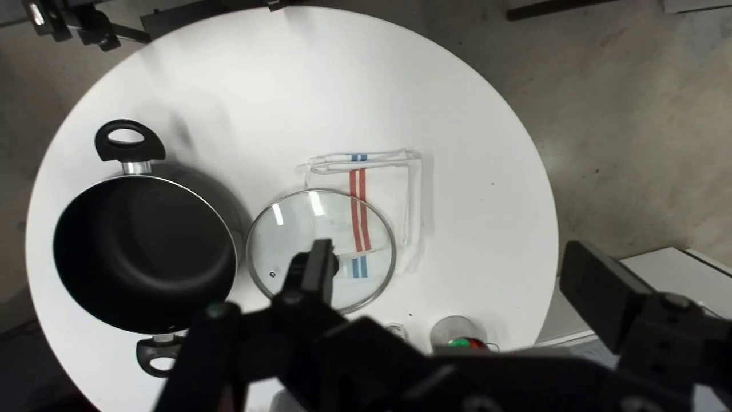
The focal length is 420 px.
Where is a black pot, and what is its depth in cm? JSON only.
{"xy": [148, 245], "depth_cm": 68.3}
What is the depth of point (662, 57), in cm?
135.7
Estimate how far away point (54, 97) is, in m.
1.298
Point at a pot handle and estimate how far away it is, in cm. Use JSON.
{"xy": [138, 152], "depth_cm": 53.9}
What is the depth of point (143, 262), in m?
0.691
